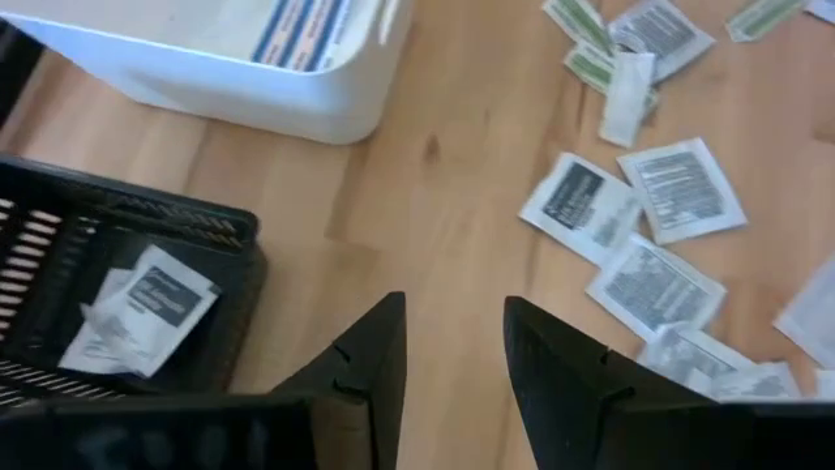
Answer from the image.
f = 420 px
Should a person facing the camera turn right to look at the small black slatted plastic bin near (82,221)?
Yes

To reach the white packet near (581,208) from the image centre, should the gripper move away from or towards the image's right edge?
Towards

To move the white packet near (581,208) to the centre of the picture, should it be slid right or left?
Left

